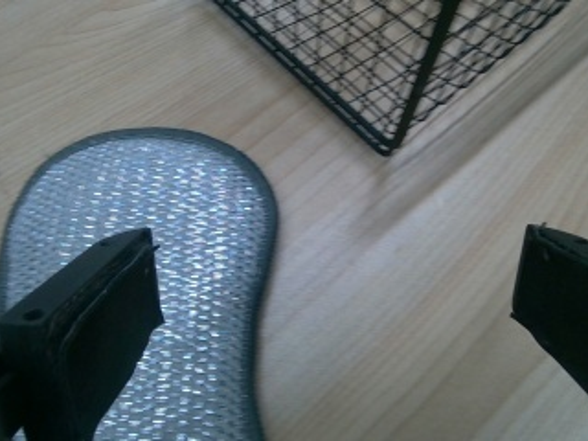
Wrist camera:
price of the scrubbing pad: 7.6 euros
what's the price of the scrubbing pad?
7.6 euros
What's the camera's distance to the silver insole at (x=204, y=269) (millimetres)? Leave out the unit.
137
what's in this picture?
a flat, silvery, sparkly pad with a dark edge lies on a light wood-look surface near a black wire mesh basket, with two dark gripper fingers at the sides.
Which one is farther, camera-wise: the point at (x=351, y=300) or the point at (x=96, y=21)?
point at (x=96, y=21)
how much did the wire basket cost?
i can't tell what it cost from a photo.
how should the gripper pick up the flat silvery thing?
pinch it gently across its narrower middle, with one finger on each side.
